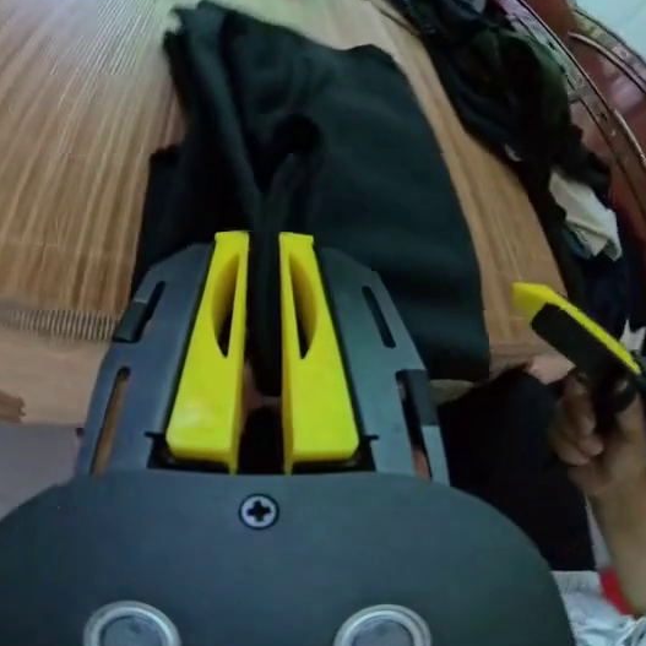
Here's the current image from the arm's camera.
Please determine how far apart the surface at (511, 53) and the surface at (125, 61) are. ~757 mm.
Give me the range from the camera to the surface at (511, 53). ~532 mm.
Say how much deeper the surface at (64, 30) sits than the surface at (178, 455). ~83 mm.
Does the surface at (125, 61) sit beyond the 110 mm mark from the camera? Write 1 for yes and 0 for no. 1
what depth is the surface at (113, 147) at ~162 mm.
quick q: the surface at (456, 47) under 300 mm from the cam? Write 1 for yes and 0 for no. 0
Between the surface at (39, 45) and the surface at (456, 47), how far is it? ~811 mm.
